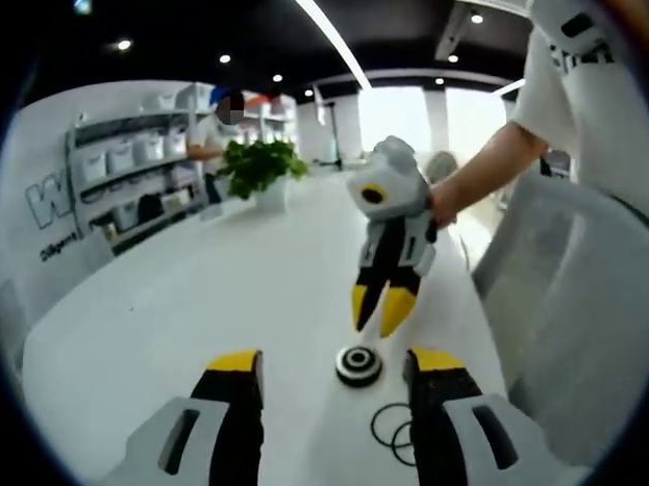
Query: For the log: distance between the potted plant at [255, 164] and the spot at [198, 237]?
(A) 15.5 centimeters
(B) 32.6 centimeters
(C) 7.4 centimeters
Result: (B) 32.6 centimeters
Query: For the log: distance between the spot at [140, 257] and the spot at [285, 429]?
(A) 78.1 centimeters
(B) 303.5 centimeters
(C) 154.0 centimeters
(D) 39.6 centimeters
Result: (A) 78.1 centimeters
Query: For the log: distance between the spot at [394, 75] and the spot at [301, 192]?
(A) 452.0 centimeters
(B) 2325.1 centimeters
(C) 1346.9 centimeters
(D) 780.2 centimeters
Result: (A) 452.0 centimeters
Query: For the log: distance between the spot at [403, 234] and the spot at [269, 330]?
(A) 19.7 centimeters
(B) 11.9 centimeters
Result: (A) 19.7 centimeters
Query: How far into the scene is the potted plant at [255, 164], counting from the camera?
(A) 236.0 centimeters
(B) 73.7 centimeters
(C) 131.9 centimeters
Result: (B) 73.7 centimeters
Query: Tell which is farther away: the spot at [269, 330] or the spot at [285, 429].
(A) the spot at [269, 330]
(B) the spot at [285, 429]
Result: (A) the spot at [269, 330]
